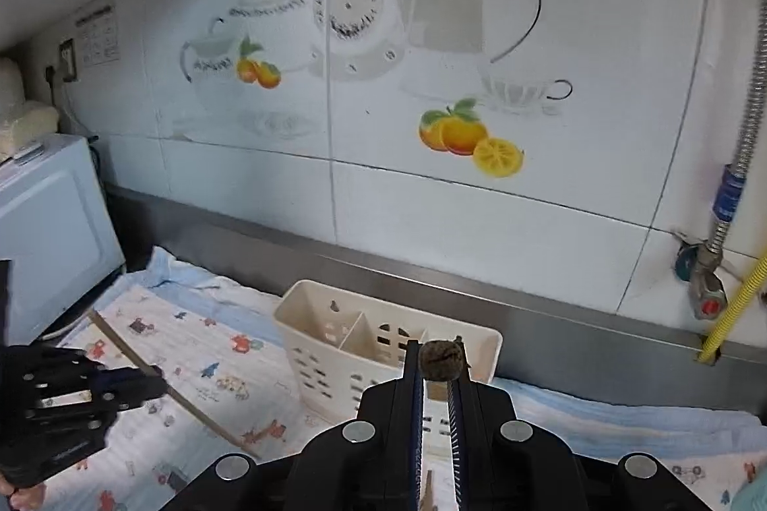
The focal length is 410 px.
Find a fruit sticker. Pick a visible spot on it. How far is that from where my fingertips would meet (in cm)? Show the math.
Where the fingertips would meet: at (433, 364), depth ≈ 12.9 cm
Fruit sticker: at (454, 129), depth ≈ 35.8 cm
Ahead = object depth - fingertip depth = 35.8 - 12.9 = 22.9 cm
Right of the fingertips ≈ 2.2 cm
Down from the fingertips ≈ -14.8 cm
Straight-line distance = √(ahead² + right² + down²) = √(22.9² + 2.2² + (-14.8)²) = 27.4 cm
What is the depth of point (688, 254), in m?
0.328
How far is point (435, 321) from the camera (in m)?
0.349
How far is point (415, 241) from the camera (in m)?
0.440
